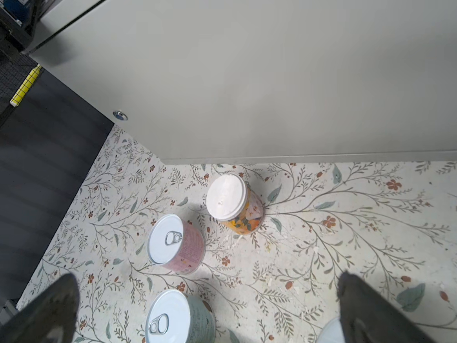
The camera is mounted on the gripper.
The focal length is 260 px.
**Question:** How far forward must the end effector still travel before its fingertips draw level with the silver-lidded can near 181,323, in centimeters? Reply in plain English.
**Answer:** Along the gripper's pointing direction, the silver-lidded can near 181,323 lies ahead of the fingertips by 13.7 centimeters.

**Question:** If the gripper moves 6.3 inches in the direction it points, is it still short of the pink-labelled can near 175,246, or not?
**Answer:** Yes

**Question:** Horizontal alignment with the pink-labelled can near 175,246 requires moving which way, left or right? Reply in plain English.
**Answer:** From the hand's current position, the pink-labelled can near 175,246 is to the left.

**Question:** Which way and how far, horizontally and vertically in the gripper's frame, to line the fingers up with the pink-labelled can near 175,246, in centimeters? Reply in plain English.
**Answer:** In the gripper frame, pointing the fingers straight at the pink-labelled can near 175,246 calls for a shift of 5.0 centimeters to the left and 22.9 centimeters down.

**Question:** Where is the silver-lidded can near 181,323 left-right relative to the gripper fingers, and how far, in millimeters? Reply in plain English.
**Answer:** To line the gripper up with the silver-lidded can near 181,323, it needs to move 35 millimeters to the left.

